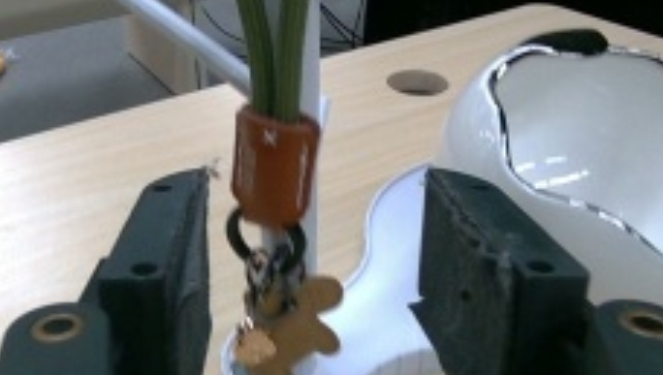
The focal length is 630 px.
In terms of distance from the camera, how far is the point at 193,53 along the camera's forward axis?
0.617ft

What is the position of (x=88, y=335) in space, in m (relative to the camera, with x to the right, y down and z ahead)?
(-0.026, 0.016, 0.065)

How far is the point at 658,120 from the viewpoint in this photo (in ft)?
1.011

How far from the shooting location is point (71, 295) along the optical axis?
304 mm

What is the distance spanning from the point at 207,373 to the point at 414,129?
249 millimetres

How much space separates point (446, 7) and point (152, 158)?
3.924 feet

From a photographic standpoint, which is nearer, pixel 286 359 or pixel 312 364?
pixel 286 359

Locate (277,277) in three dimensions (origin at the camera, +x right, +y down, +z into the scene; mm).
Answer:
(-18, 29, 203)

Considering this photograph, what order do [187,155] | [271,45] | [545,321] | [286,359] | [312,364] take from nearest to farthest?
[545,321]
[271,45]
[286,359]
[312,364]
[187,155]

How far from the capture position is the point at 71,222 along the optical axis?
0.353 m

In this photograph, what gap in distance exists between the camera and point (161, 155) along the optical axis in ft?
1.367

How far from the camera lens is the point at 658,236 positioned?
29.7cm

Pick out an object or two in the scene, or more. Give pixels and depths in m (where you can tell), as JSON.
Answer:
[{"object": "keychain", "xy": [277, 135], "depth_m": 0.159}, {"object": "stand", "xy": [309, 65]}, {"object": "bowl", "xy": [644, 158], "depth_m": 0.312}]

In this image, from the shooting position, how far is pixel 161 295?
72 mm

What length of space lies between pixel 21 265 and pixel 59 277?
25 mm

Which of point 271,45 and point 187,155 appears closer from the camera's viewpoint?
point 271,45

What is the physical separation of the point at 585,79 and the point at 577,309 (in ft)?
0.848

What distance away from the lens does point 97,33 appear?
95.99 inches
